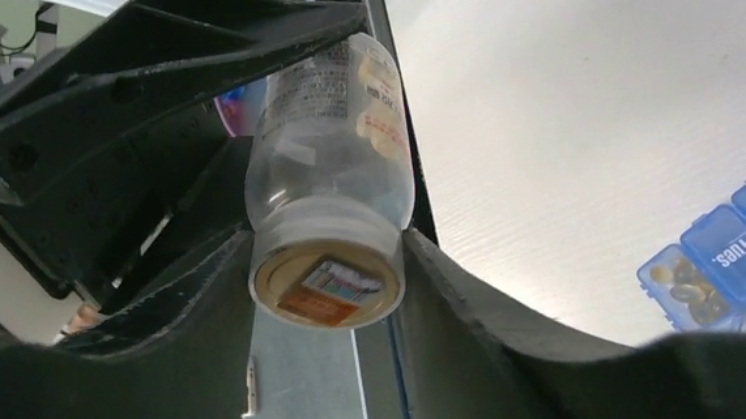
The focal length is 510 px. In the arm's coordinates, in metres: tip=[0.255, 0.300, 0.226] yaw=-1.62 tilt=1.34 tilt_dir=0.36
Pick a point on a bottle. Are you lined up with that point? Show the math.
Bottle: pixel (329, 189)
Where the gripper would land if it went straight down: (670, 257)
Error right in the picture ~ 0.019 m, after correcting for the viewing angle (in raw pixels, the point is left of the landing spot)
Error up in the picture ~ 0.010 m
Picture right, in the arm's axes = (cos(yaw), sin(yaw)) = (cos(-1.62), sin(-1.62)) = (-0.049, -0.999)
Picture up, in the arm's axes = (-sin(yaw), cos(yaw)) = (0.999, -0.049)
Move = error right * picture right + error up * picture up = 0.019 * (-0.049, -0.999) + 0.010 * (0.999, -0.049) = (0.009, -0.019) m
Goal = tip + move = (0.255, 0.300) + (0.009, -0.019) = (0.264, 0.281) m
Distance to move = sqrt(0.009**2 + (-0.019)**2) = 0.021 m
Lined up (within 0.02 m)? 0.021 >= 0.02, so no
